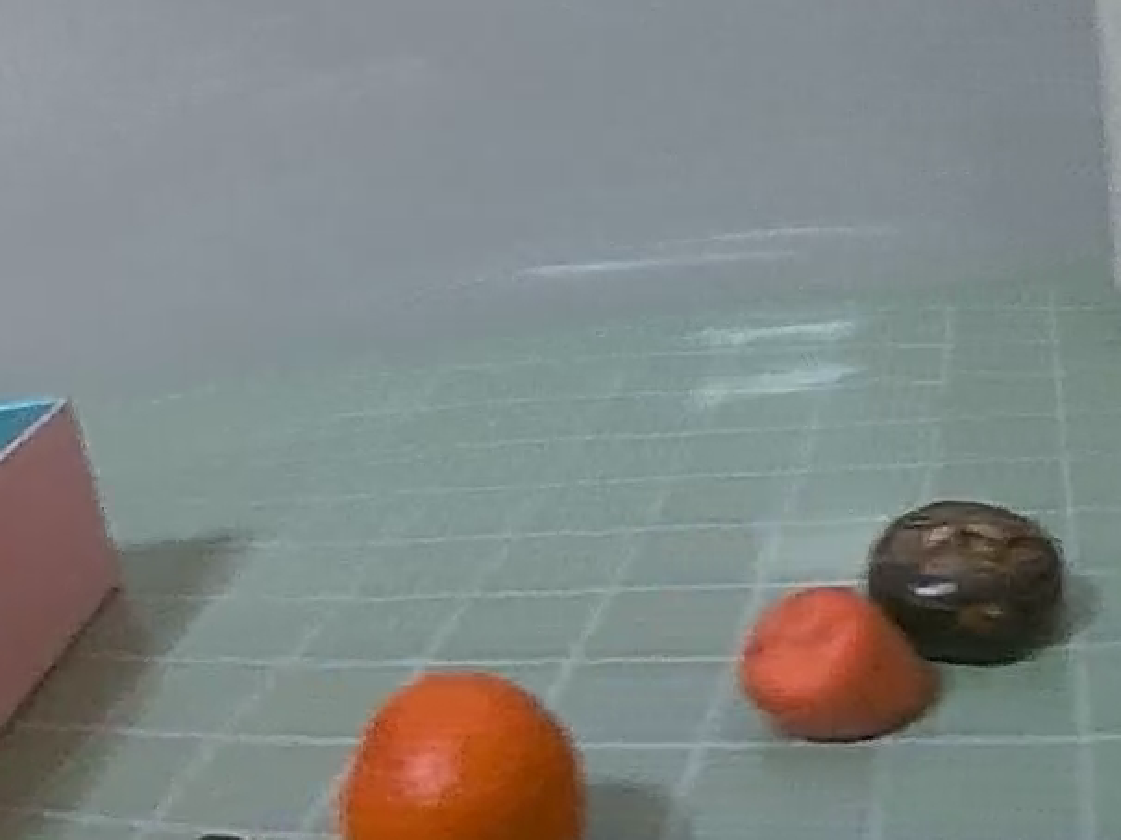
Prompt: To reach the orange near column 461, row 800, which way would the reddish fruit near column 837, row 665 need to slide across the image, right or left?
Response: Left

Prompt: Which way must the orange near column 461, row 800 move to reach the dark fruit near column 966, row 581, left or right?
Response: Right

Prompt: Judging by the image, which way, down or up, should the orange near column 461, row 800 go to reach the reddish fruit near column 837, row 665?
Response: Up

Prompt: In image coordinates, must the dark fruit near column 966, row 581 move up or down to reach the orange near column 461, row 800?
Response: Down

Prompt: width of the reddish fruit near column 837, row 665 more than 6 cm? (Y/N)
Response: N

